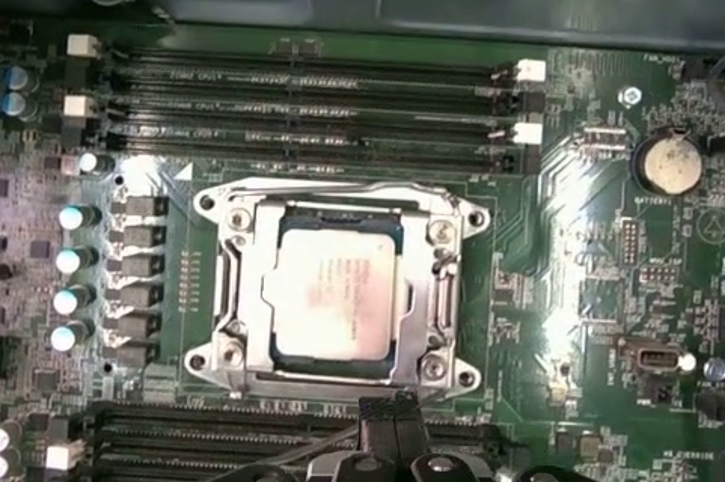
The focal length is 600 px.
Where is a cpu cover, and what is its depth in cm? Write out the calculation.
Location: (437, 216)
Edges: (215, 285), (457, 296)
Apparent size = √((457 − 215)² + (296 − 285)²) = 242 px
True size ≈ 8.3 cm
Depth = focal length × true size / apparent size = 600 × 8.3 / 242 = 20.6 cm
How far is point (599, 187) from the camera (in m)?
0.210
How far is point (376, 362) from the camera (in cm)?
20.4
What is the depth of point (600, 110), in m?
0.210
